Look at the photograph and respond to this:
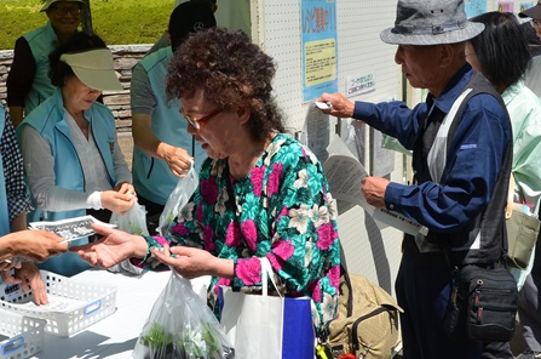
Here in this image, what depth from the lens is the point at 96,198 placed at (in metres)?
3.16

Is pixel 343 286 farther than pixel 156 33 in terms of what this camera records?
No

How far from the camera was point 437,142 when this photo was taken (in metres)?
2.66

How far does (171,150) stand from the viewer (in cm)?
374

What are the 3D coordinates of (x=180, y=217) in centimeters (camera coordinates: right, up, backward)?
(-28, -12, -246)

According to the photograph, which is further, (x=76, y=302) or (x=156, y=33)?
(x=156, y=33)

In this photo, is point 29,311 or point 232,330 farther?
point 29,311

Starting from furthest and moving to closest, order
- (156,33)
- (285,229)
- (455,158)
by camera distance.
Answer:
1. (156,33)
2. (455,158)
3. (285,229)

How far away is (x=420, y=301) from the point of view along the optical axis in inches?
109

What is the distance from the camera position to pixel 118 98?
12.4m

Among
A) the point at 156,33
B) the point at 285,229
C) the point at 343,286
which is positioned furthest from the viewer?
the point at 156,33

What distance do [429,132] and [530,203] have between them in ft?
3.29

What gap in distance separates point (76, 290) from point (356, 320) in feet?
3.47

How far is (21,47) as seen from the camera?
504cm

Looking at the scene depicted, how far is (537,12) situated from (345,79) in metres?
1.23

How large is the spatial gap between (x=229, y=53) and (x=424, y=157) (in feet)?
3.05

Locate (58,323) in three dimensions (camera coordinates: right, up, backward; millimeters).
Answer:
(-701, -473, -2631)

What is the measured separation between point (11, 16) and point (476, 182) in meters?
13.7

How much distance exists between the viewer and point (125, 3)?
15.4 meters

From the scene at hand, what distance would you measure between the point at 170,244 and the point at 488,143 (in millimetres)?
1050

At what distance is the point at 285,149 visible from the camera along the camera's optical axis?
2.21m

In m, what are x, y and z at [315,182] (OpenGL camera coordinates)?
(0.12, -0.01, -2.19)

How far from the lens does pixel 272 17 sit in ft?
10.2
